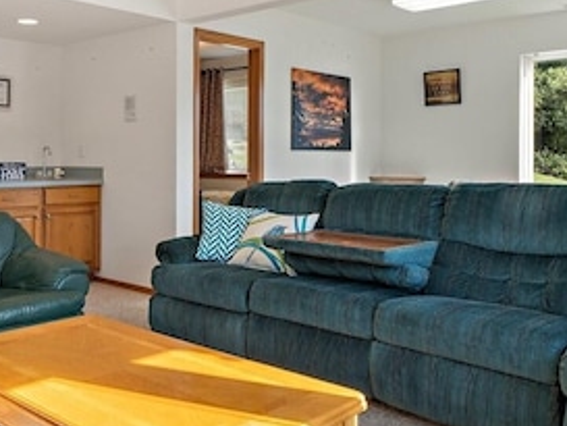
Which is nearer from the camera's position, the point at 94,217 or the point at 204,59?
the point at 94,217

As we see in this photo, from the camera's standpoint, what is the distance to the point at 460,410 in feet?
9.24

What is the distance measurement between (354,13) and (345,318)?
395 centimetres

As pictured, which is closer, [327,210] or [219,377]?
[219,377]

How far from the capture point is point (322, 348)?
319cm

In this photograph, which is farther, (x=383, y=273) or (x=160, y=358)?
(x=383, y=273)

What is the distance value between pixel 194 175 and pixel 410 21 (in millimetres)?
2881

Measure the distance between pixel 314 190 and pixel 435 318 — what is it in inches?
51.6

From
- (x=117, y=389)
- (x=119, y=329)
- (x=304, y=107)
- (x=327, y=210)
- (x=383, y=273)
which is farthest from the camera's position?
(x=304, y=107)

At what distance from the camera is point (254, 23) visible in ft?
19.0

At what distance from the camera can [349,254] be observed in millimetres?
3196

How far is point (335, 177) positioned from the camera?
7.02 metres

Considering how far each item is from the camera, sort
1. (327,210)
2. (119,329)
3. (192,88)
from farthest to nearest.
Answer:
(192,88), (327,210), (119,329)

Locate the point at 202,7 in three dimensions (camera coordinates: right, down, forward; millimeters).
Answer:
(-620, -1562, 4887)

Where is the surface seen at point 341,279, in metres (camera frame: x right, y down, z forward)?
(0.26, 0.32, 3.38)

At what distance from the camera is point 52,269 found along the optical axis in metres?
3.20

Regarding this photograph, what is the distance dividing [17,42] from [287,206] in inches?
129

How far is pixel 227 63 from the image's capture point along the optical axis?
7284 mm

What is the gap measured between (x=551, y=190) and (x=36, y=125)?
4.43 metres

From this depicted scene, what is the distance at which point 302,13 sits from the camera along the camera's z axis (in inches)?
246

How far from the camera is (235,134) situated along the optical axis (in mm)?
7388

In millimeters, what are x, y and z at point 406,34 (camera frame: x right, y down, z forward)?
(1267, -1939, 7389)

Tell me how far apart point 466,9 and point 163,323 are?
4134 millimetres
